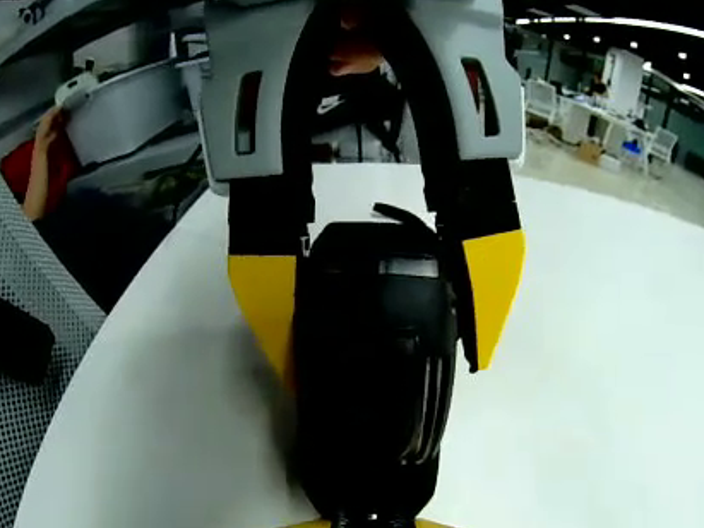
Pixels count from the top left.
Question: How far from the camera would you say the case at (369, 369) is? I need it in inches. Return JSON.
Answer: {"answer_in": 3.6}

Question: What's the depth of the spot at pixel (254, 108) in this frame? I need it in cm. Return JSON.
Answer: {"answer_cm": 10.0}

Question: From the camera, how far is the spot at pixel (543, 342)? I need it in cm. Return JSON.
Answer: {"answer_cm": 17.8}

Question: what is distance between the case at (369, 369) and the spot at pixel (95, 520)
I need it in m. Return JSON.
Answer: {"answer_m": 0.141}

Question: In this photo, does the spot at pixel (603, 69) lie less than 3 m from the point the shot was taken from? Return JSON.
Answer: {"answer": false}

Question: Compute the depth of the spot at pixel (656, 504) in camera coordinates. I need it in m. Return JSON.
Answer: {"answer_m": 0.091}

